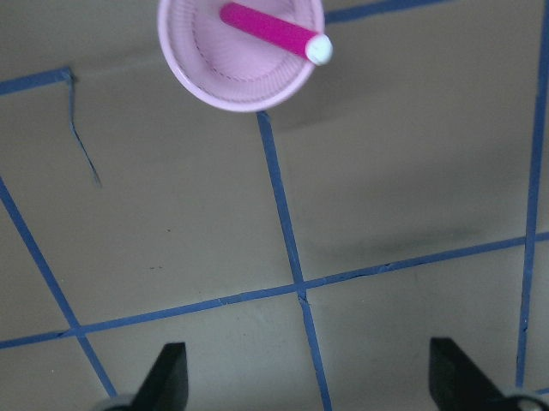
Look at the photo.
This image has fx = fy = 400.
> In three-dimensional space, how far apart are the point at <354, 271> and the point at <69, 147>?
0.290 metres
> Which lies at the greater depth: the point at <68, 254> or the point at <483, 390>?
the point at <68, 254>
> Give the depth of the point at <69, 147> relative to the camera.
0.341 metres
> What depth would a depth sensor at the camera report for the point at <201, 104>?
0.331 metres
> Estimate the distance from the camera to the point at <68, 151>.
0.342 metres
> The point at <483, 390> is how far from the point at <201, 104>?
0.285 metres
